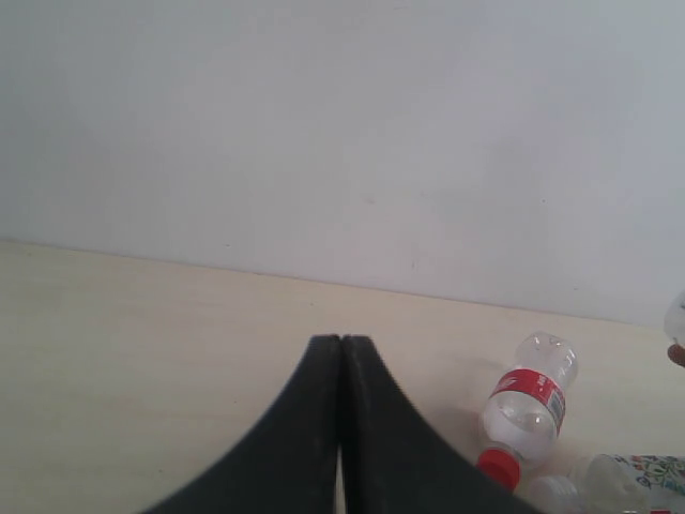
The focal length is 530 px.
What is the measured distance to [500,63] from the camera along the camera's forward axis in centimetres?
59.0

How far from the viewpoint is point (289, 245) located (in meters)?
0.68

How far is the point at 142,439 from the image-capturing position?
0.40m

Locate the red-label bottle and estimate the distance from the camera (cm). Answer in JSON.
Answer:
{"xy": [524, 391], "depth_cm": 42.2}

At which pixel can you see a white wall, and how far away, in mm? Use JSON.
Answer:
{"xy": [322, 129], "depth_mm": 612}

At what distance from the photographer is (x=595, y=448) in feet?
1.59

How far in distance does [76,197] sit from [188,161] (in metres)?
0.14

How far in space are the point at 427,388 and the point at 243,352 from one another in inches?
7.38

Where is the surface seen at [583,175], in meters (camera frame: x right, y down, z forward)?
(0.301, -0.072, 0.657)

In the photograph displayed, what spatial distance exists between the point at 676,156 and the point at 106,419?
2.242 ft

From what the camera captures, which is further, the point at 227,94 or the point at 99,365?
the point at 227,94

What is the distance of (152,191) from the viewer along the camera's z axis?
2.093ft

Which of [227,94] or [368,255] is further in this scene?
[368,255]

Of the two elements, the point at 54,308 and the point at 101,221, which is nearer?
the point at 54,308

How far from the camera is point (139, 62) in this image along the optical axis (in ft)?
1.87

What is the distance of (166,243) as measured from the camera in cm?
67.2

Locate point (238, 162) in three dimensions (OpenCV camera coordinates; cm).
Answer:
(-12.2, -8.4, 62.6)

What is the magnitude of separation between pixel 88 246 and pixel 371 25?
437mm

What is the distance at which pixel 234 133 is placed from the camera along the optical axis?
60.9 cm
